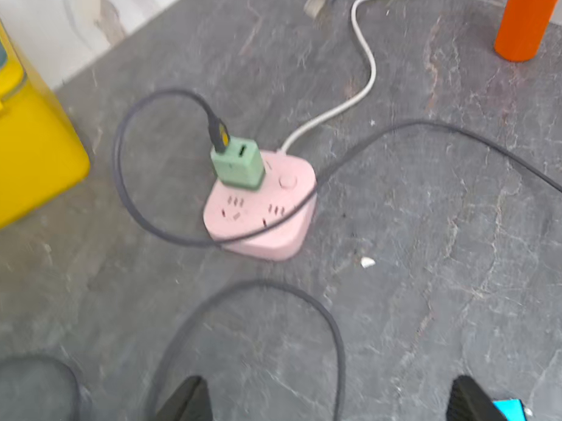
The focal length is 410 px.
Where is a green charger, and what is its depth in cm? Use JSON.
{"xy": [239, 163], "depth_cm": 37.0}
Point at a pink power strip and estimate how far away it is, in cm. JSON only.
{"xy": [265, 217], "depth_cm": 37.9}
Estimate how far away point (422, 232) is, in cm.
39.8
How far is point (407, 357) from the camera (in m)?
0.335
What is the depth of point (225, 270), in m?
0.385
